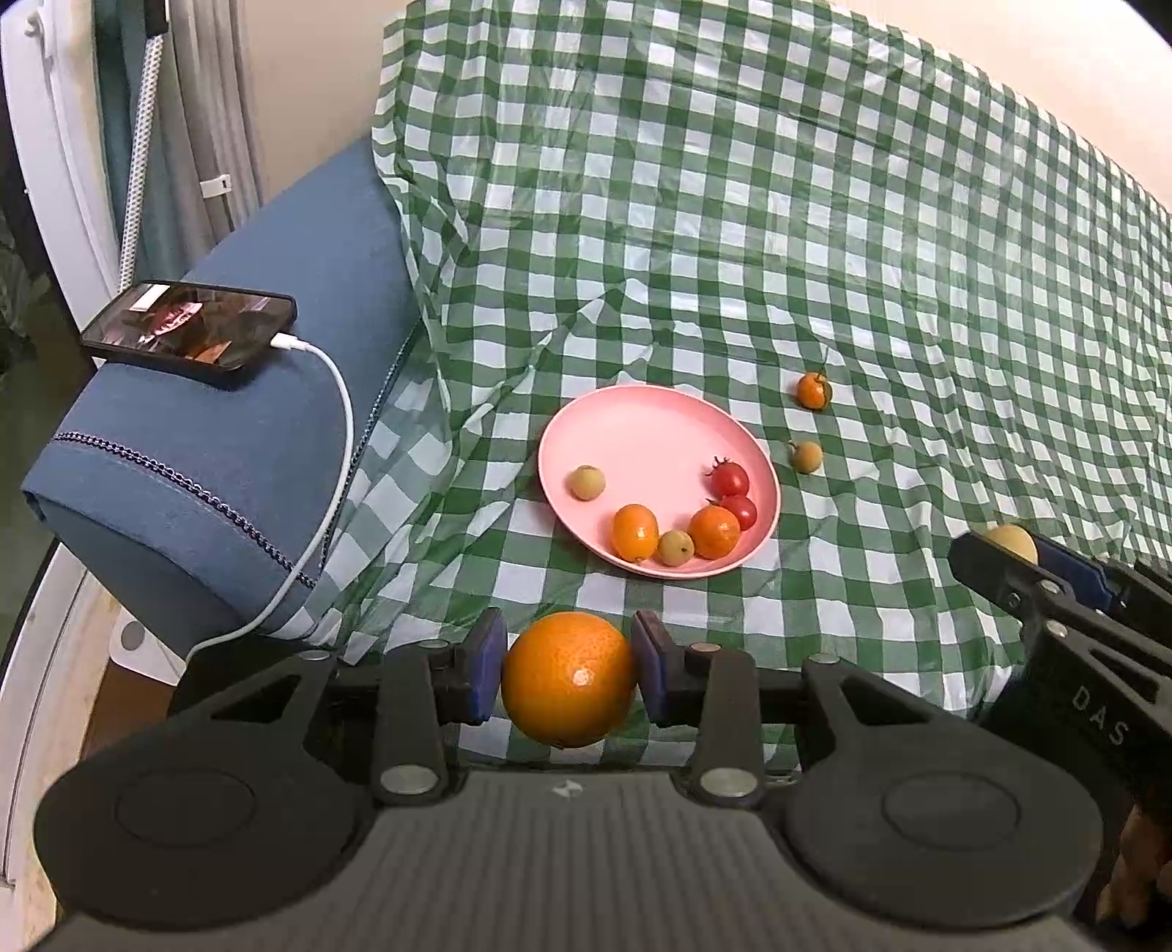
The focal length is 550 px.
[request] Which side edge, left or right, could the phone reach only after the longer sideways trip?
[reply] right
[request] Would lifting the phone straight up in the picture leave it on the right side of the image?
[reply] no
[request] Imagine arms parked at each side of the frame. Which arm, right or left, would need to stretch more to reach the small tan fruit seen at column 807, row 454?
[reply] left
